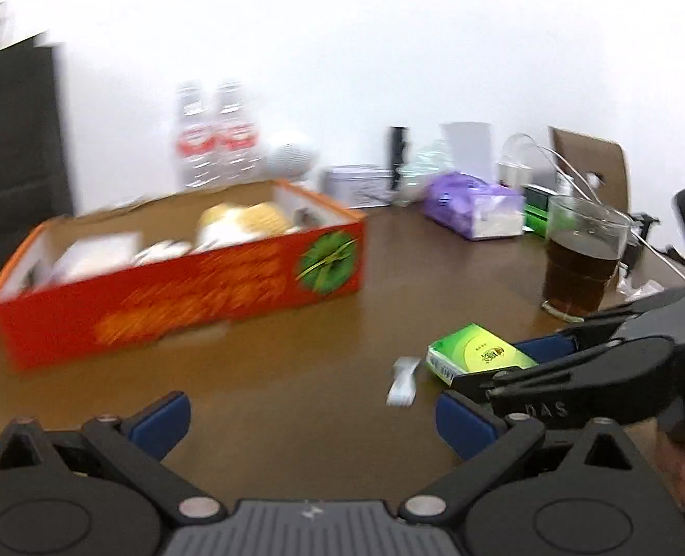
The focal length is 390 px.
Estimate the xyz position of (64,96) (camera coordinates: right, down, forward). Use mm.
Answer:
(-415, -287, 429)

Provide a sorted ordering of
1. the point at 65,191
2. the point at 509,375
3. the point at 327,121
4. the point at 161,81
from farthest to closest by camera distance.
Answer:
the point at 327,121 > the point at 161,81 > the point at 65,191 > the point at 509,375

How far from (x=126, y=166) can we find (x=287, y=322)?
0.42 m

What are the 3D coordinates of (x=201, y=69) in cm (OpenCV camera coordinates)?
(-21.4, -33.1, 51.5)

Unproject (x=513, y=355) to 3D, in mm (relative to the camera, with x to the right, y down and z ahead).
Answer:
(107, 47, 222)

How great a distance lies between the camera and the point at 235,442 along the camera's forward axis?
200 mm

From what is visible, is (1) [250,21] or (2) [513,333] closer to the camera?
(2) [513,333]

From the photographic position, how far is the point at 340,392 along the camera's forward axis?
0.796 ft

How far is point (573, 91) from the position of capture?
0.88 m

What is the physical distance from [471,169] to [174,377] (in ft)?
1.60

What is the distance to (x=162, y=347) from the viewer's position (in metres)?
0.28

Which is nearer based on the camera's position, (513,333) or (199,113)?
(513,333)

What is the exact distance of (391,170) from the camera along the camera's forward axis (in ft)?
2.31

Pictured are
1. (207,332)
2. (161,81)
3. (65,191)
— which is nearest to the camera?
(207,332)

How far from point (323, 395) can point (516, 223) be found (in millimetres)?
417

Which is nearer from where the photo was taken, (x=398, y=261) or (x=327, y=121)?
(x=398, y=261)

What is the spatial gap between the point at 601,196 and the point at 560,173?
0.37 m

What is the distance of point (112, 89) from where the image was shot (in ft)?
1.52

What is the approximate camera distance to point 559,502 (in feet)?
0.17

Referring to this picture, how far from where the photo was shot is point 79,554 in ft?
0.12

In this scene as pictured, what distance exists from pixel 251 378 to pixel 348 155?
0.53 meters

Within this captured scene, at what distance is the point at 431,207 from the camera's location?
1.908ft

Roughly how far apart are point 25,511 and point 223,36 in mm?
644
